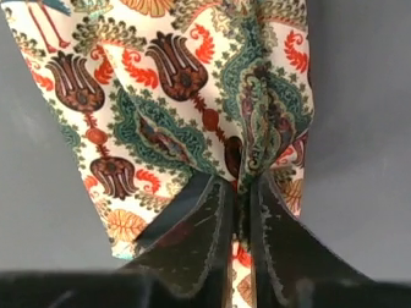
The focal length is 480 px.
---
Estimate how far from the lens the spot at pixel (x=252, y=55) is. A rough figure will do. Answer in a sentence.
From where the picture was taken, the spot at pixel (x=252, y=55) is about 11 centimetres away.
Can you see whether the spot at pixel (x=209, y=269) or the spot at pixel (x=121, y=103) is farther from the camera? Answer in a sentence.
Of the spot at pixel (x=209, y=269) and the spot at pixel (x=121, y=103), the more distant from the viewpoint is the spot at pixel (x=121, y=103).
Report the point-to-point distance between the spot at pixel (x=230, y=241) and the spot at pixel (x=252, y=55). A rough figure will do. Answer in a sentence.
The spot at pixel (x=230, y=241) and the spot at pixel (x=252, y=55) are 4 centimetres apart.
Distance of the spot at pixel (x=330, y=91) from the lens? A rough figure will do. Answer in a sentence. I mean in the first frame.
The spot at pixel (x=330, y=91) sits 13 centimetres from the camera.
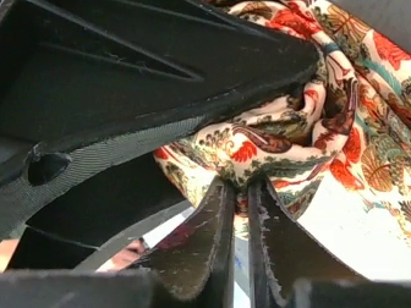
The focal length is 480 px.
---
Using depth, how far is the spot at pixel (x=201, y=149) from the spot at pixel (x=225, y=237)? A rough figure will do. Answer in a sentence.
A straight line from the spot at pixel (x=201, y=149) to the spot at pixel (x=225, y=237) would be 4 centimetres long.
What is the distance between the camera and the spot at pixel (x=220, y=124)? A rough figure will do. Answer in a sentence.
The spot at pixel (x=220, y=124) is at a depth of 13 centimetres.
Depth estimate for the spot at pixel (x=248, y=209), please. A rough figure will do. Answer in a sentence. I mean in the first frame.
Measured from the camera, the spot at pixel (x=248, y=209) is 11 centimetres away.
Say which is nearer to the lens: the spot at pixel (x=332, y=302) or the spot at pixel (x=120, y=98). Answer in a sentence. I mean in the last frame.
The spot at pixel (x=332, y=302) and the spot at pixel (x=120, y=98) differ in depth, and the closer of them is the spot at pixel (x=332, y=302).
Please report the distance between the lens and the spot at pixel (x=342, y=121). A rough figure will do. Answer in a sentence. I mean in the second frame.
The spot at pixel (x=342, y=121) appears at a camera distance of 13 centimetres.
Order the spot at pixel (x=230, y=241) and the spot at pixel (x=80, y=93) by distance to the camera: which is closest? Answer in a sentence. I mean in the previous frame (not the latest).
Comparing how far the spot at pixel (x=230, y=241) and the spot at pixel (x=80, y=93) are from the camera, the nearer is the spot at pixel (x=230, y=241).
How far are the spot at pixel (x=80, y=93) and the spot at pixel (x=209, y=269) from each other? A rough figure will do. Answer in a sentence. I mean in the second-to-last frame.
The direct distance between the spot at pixel (x=80, y=93) and the spot at pixel (x=209, y=269) works out to 6 centimetres.
